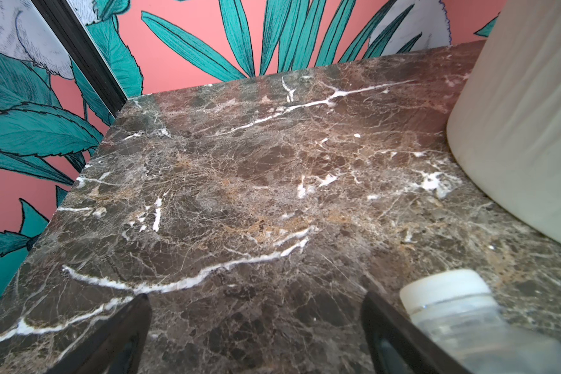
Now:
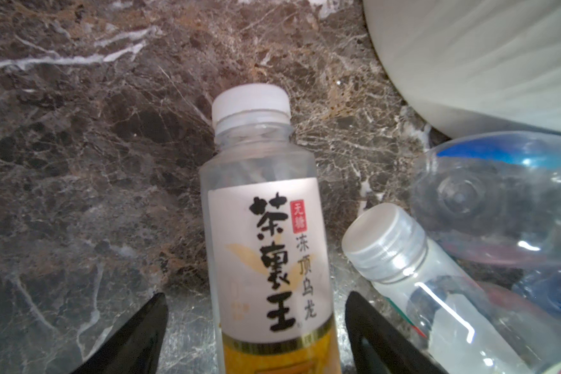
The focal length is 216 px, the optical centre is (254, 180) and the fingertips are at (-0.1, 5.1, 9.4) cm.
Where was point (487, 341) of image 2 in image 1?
out of view
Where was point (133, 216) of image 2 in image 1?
out of view
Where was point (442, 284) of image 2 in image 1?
out of view
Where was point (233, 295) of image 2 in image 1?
out of view
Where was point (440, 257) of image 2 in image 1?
out of view
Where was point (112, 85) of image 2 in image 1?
[289, 274]
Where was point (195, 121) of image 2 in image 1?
[364, 300]
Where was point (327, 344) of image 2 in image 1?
out of view
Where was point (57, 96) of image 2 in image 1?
[251, 288]
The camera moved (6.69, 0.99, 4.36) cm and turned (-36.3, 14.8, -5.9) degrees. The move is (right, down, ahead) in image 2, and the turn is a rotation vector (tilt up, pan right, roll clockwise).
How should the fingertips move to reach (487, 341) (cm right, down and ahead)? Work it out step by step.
In image 1: out of view, so can't triangulate
Depth by eye ≈ 10.0 cm
Right of the camera ≈ 10.8 cm
Down from the camera ≈ 7.0 cm
Offset = (right, down, depth) − fingertips = (10.8, 7.0, 10.0) − (-0.1, 5.1, 9.4) = (10.9, 1.9, 0.6) cm
Would the fingertips close on that exact spot? no
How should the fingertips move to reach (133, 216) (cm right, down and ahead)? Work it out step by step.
In image 1: out of view, so can't triangulate
Depth by eye ≈ 12.9 cm
Right of the camera ≈ -7.3 cm
Down from the camera ≈ 2.0 cm
Offset = (right, down, depth) − fingertips = (-7.3, 2.0, 12.9) − (-0.1, 5.1, 9.4) = (-7.2, -3.1, 3.5) cm
Would the fingertips close on that exact spot? no
